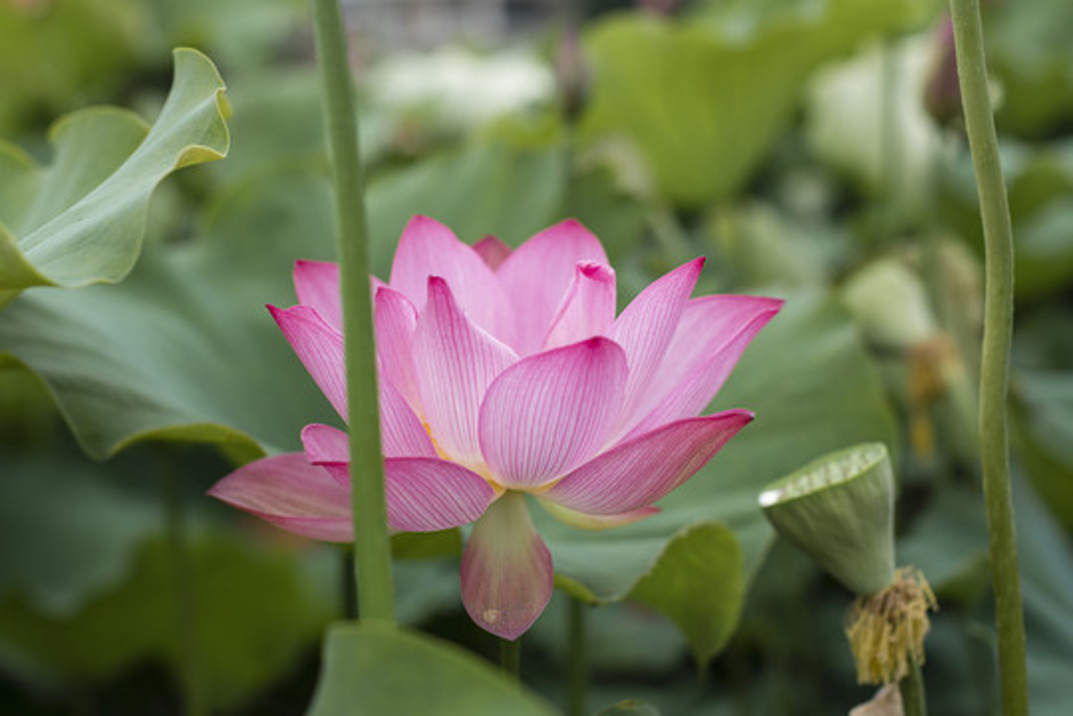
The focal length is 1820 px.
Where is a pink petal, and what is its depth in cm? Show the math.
Position in the image: (646, 466)
Endpoints: (555, 502), (752, 416)
Apparent size = sqrt((752 - 555)**2 + (502 - 416)**2) = 215 px
Physical size ~ 7.6 cm
Distance = focal length * physical size / apparent size = 1820 * 7.6 / 215 = 64.3 cm
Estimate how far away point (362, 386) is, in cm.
58.0
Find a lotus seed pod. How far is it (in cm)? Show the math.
Position in the image: (841, 516)
Endpoints: (811, 464), (881, 589)
Apparent size = sqrt((881 - 811)**2 + (589 - 464)**2) = 143 px
Physical size ~ 5.3 cm
Distance = focal length * physical size / apparent size = 1820 * 5.3 / 143 = 67.5 cm
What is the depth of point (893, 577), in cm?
69.3
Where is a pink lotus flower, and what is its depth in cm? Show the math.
Position in the image: (509, 400)
Endpoints: (211, 492), (779, 305)
Apparent size = sqrt((779 - 211)**2 + (492 - 305)**2) = 598 px
Physical size ~ 21.7 cm
Distance = focal length * physical size / apparent size = 1820 * 21.7 / 598 = 66.0 cm
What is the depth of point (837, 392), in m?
0.969
